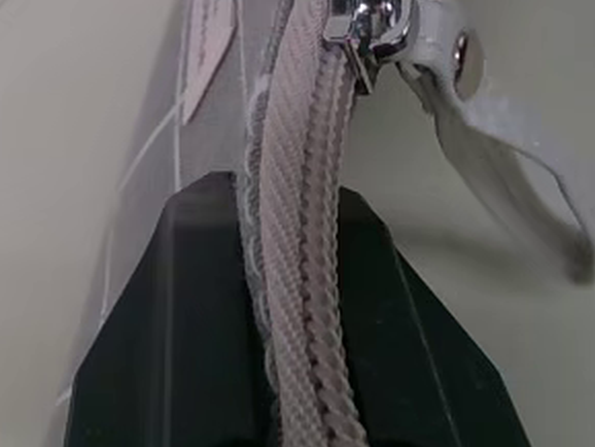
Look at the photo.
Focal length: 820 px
The depth of the spot at pixel (523, 227) is 13.6 cm.
Seen from the camera, of the spot at pixel (299, 180) and the spot at pixel (5, 64) the further one is the spot at pixel (5, 64).
Seen from the camera, the spot at pixel (332, 99) lies at a depth of 7.2 cm.
The spot at pixel (299, 149) appears at a camera distance of 7.0 cm.
Relative to the camera, the spot at pixel (235, 252) sits at a depth of 7.1 cm.
The depth of the spot at pixel (241, 248) is 7.1 cm.
Measured point to point, the spot at pixel (299, 149) and the spot at pixel (235, 252) are 1.0 cm apart.
